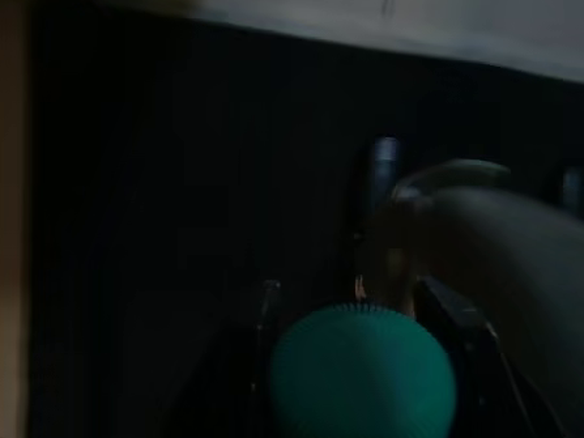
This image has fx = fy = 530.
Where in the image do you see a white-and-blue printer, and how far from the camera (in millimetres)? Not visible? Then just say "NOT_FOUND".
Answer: NOT_FOUND
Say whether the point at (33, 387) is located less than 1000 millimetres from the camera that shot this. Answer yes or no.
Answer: Yes.
